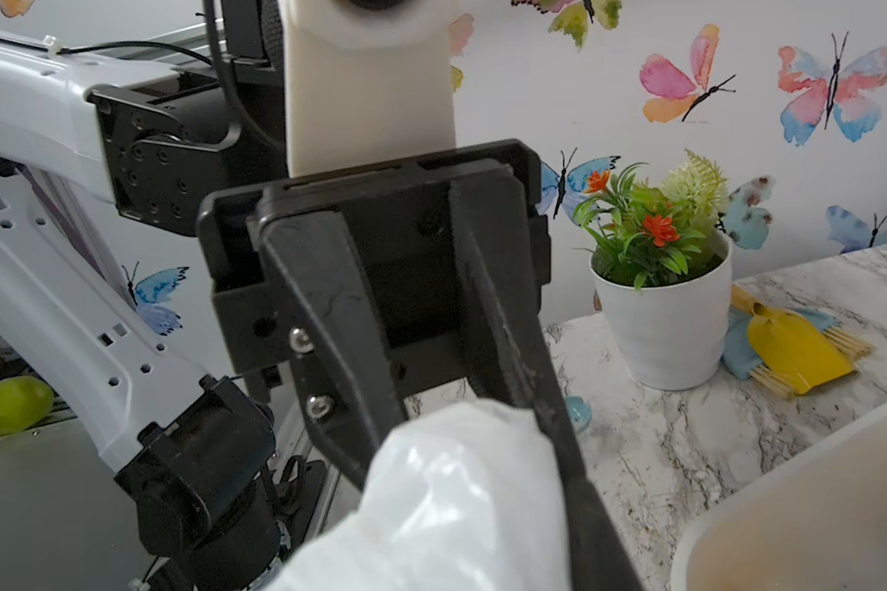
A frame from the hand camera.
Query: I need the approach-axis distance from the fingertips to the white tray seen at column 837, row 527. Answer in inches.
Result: 5.6
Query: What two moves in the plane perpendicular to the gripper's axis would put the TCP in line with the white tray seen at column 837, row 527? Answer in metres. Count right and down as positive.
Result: 0.197, 0.207
